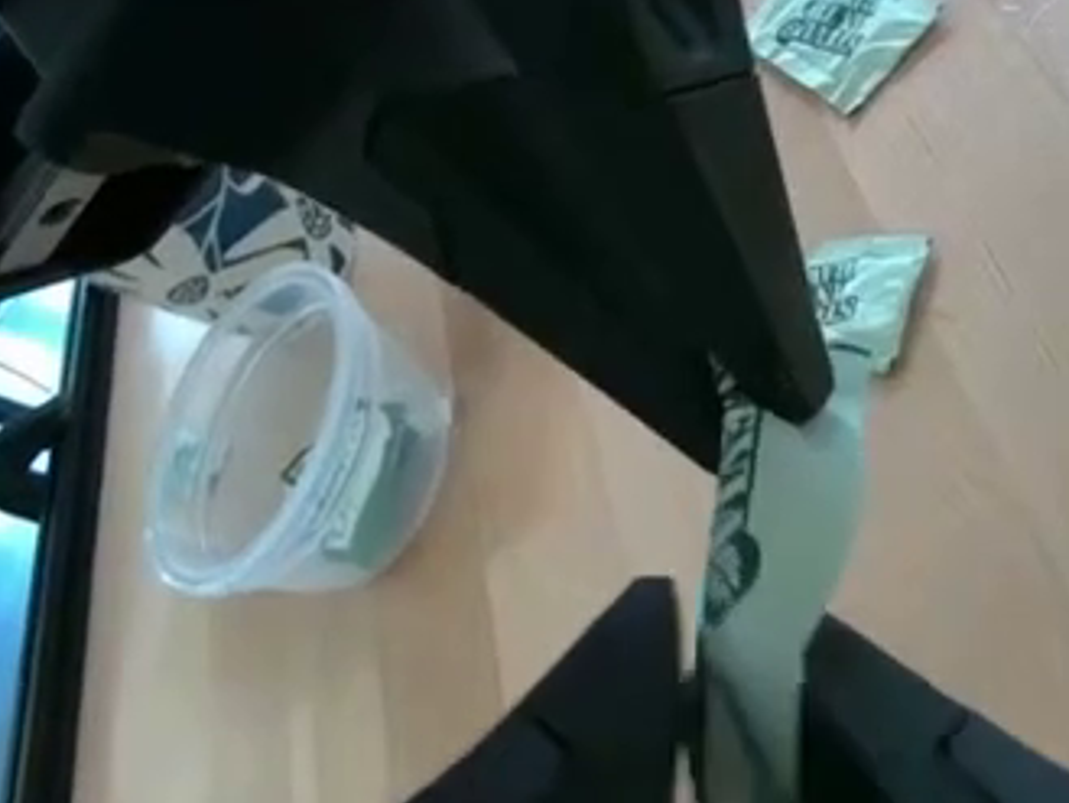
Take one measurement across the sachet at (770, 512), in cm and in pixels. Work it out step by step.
Physical span ≈ 1.3 cm
Endpoints: (716, 499), (852, 532)
Apparent span = √((852 − 716)² + (532 − 499)²) = 140 px
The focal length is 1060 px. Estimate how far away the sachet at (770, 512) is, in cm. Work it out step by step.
Depth = focal length × physical span / apparent span = 1060 × 1.3 / 140 = 9.8 cm
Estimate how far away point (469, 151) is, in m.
0.107
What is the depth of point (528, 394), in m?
0.316
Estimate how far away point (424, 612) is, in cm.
31.3
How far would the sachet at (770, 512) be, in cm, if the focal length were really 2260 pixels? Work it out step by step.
Depth = focal length × physical span / apparent span = 2260 × 1.3 / 140 = 21.0 cm
